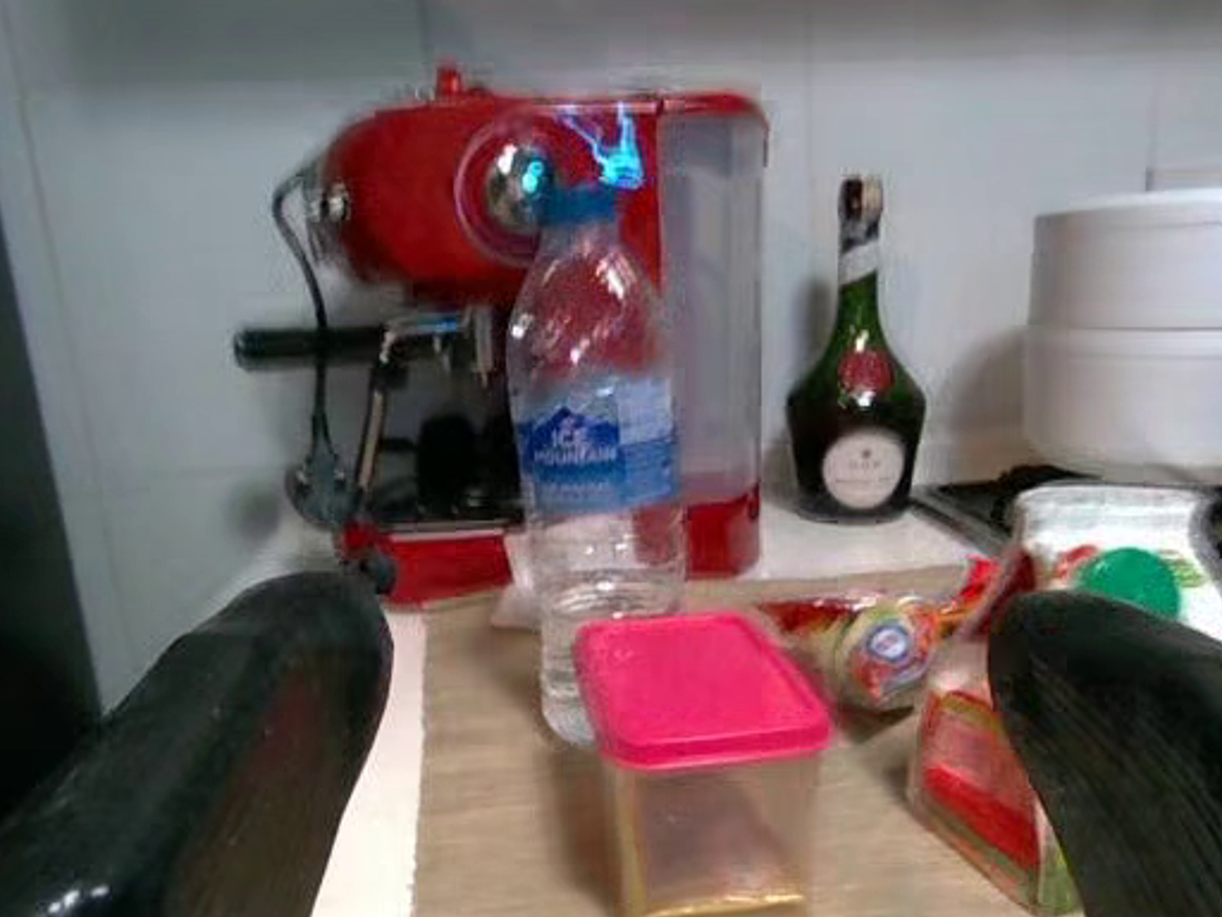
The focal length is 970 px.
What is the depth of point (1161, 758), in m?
0.072
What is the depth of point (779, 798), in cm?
26.1
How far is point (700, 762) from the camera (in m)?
0.253
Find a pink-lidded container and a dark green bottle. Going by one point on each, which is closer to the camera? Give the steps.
Pink-lidded container: at (700, 774), depth ≈ 25.4 cm
Dark green bottle: at (858, 373), depth ≈ 66.7 cm
Depths: 25.4 < 66.7
Closer: pink-lidded container
